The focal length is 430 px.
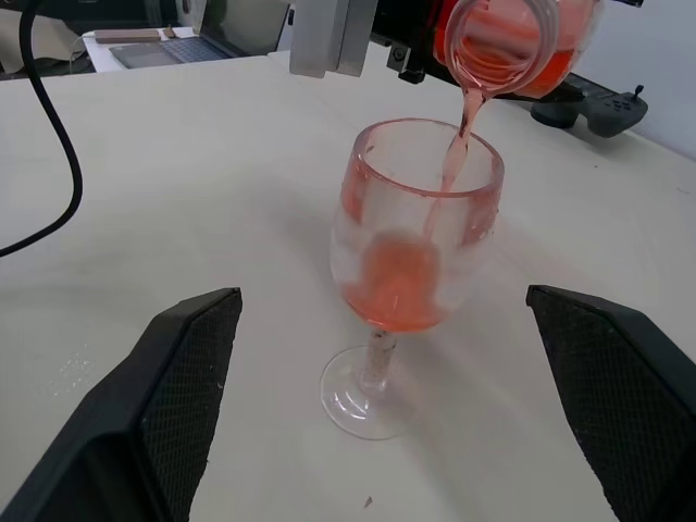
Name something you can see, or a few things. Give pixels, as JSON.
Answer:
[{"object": "drink", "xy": [455, 162]}]

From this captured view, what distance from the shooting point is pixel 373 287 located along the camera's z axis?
0.602 ft

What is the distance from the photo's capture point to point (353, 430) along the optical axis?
0.25m

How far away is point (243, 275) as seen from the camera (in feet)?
1.10

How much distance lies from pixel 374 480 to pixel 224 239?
226 millimetres

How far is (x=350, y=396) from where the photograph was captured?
26.9cm

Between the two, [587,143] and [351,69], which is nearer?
[351,69]

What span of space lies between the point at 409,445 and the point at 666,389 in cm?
20.9

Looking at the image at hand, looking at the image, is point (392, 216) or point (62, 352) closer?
point (392, 216)

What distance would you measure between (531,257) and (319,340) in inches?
8.48

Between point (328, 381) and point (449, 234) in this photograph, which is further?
point (328, 381)

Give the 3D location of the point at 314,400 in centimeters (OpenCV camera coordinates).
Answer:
(-1.8, 8.5, 26.5)

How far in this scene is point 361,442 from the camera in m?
0.25

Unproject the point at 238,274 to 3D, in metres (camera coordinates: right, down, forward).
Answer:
(-0.082, 0.009, 0.337)

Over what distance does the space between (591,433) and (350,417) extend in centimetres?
19.5

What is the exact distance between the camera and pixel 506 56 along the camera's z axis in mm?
166

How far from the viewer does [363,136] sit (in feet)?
0.56

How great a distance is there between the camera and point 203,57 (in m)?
1.01
